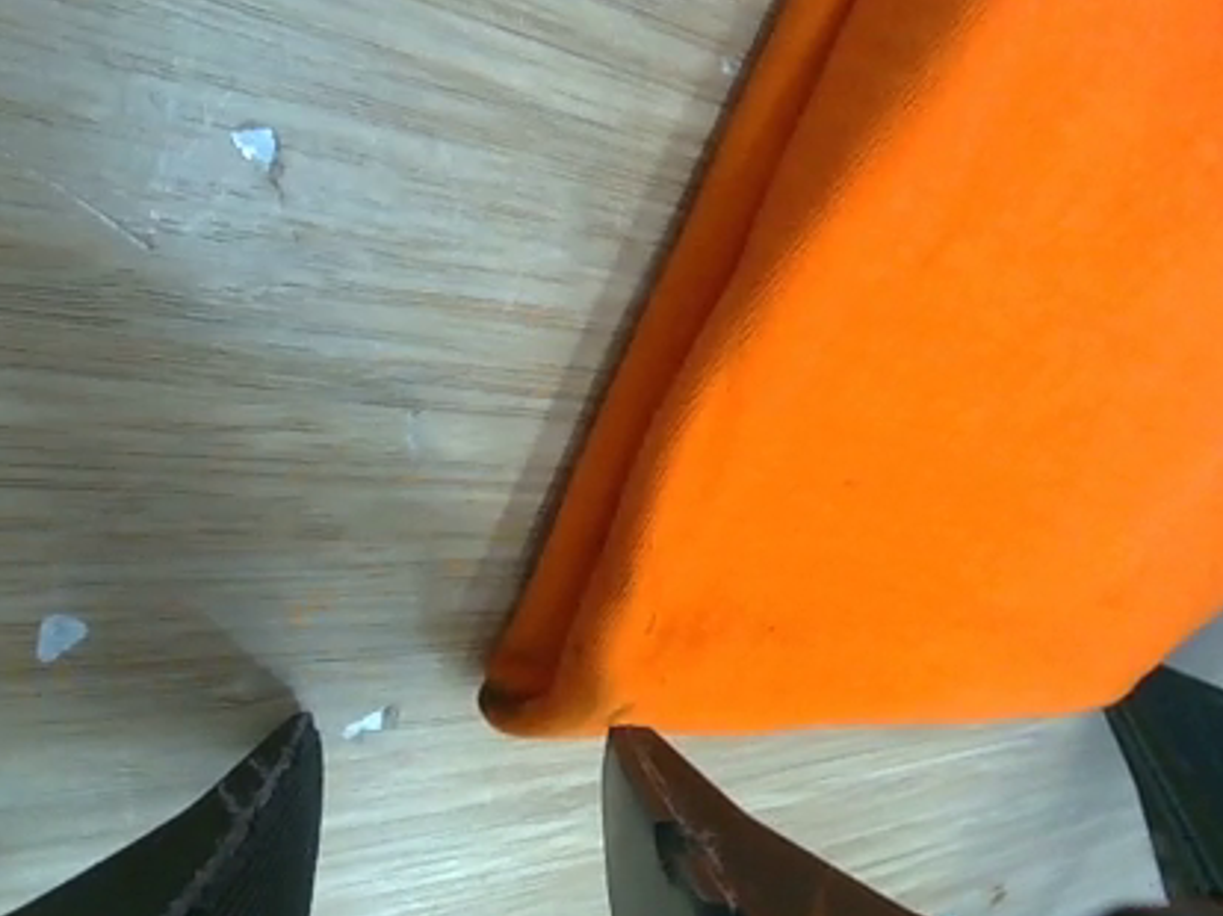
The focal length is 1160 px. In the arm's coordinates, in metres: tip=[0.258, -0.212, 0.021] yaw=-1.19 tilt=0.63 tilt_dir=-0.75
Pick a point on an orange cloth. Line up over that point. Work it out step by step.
Orange cloth: at (1044, 291)
Where the gripper would land: (413, 692)
Error right in the image ≈ 0.102 m
Error up in the image ≈ 0.041 m
Image right, in the arm's axes = (cos(yaw), sin(yaw)) = (cos(-1.19), sin(-1.19)) = (0.372, -0.928)
Image up, in the arm's axes = (-sin(yaw), cos(yaw)) = (0.928, 0.372)
Move = error right × image right + error up × image up = 0.102 × (0.372, -0.928) + 0.041 × (0.928, 0.372) = (0.076, -0.079) m
Goal = tip + move = (0.258, -0.212) + (0.076, -0.079) = (0.334, -0.291) m
Distance to move = √(0.076² + (-0.079)²) = 0.110 m
Lined up to begin with (within 0.02 m)? 0.110 ≥ 0.02, so no
